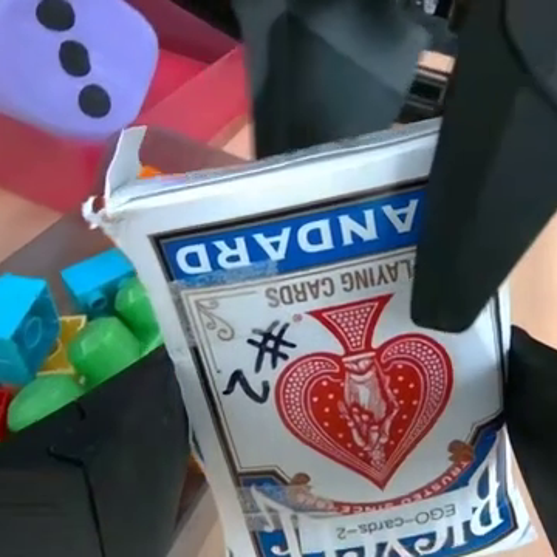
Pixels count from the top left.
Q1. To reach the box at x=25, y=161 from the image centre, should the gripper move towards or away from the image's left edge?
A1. towards

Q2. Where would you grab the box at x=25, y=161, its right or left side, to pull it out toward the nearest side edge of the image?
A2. left

